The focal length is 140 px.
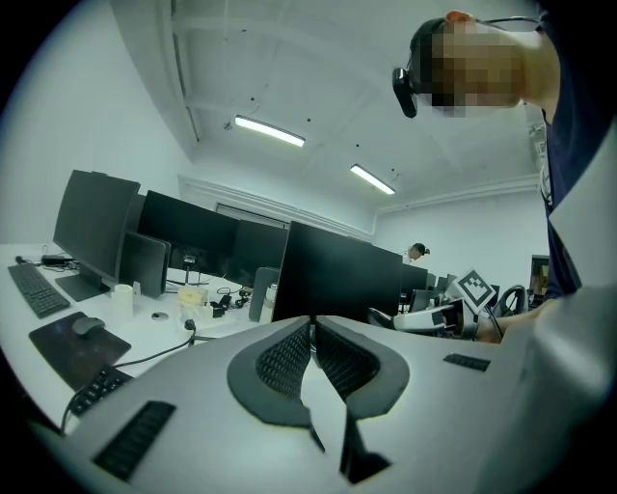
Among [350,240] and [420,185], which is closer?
[350,240]

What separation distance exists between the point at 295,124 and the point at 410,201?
10.810 ft

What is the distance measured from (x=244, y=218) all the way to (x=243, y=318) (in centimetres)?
337.0

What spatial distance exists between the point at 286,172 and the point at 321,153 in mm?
959

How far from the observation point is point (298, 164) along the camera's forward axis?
345.1 cm

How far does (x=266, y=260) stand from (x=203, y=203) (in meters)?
3.288

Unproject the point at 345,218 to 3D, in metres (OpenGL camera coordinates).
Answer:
(1.020, 0.751, -3.935)

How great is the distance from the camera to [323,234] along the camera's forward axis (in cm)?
47.0

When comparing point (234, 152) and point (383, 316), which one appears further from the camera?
point (234, 152)

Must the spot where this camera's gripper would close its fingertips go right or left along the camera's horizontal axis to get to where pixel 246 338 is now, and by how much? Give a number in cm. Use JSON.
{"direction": "left", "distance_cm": 4.2}

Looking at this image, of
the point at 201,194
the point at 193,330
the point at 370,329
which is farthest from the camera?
the point at 201,194

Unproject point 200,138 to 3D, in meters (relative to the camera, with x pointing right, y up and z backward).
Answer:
(-2.699, 2.659, -2.608)

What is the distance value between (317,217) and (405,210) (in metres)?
2.397

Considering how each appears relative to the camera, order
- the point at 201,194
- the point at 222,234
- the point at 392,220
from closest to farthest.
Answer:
the point at 222,234 → the point at 201,194 → the point at 392,220

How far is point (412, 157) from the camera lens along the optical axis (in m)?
2.366

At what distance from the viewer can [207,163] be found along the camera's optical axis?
272.8cm

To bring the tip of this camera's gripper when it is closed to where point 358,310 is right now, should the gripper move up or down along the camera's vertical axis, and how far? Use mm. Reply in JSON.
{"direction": "down", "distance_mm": 178}

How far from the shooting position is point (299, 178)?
3.487 m

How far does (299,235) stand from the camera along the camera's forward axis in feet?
1.444

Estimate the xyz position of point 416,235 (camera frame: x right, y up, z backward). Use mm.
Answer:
(2605, 231, -3035)

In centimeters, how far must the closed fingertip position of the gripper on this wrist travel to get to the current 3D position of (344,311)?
40.3

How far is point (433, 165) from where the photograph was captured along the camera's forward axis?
2.293 metres

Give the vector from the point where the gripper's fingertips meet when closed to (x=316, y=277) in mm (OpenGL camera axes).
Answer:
(16, -45, -331)

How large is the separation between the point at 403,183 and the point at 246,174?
3918 millimetres

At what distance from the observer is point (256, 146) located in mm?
2951

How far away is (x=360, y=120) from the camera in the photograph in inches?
77.67

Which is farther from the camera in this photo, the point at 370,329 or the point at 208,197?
the point at 208,197
